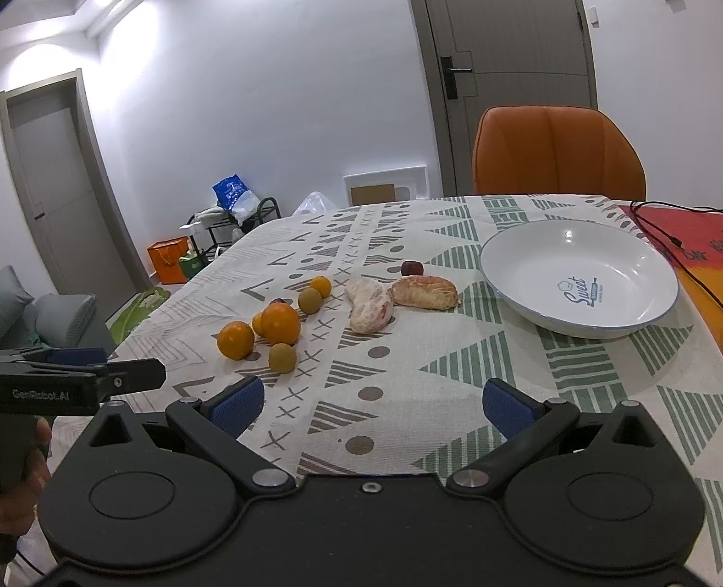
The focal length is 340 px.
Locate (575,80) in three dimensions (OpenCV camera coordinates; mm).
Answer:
(1067, -1084, 1222)

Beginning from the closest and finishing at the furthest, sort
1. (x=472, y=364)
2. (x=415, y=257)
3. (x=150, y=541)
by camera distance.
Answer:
(x=150, y=541) < (x=472, y=364) < (x=415, y=257)

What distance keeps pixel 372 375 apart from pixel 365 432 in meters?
0.057

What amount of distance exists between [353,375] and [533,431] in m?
0.213

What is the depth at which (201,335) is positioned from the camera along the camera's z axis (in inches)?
14.61

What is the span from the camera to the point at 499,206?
1.729 feet

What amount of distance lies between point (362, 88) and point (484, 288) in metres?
1.636

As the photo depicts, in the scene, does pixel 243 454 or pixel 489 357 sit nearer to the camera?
pixel 243 454

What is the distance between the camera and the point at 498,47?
1261 millimetres

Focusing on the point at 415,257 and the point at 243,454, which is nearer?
the point at 243,454

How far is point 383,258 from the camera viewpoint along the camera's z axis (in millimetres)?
433

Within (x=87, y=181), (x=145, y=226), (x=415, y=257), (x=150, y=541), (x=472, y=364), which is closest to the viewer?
(x=150, y=541)

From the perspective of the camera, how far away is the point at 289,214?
2.071 metres

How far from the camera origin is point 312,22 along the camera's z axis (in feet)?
4.581

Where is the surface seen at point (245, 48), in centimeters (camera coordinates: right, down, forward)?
(-68.4, -142.8, 153.5)

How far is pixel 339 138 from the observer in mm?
1748

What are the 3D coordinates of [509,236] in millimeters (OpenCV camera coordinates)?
(165, -65, 354)

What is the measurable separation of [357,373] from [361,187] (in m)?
1.676

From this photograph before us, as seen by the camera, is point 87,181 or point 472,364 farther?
point 87,181

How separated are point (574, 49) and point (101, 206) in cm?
333.5

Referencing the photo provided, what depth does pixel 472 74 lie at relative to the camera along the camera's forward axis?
1.379 metres

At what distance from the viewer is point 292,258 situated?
1.633 ft

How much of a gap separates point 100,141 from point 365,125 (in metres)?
2.102
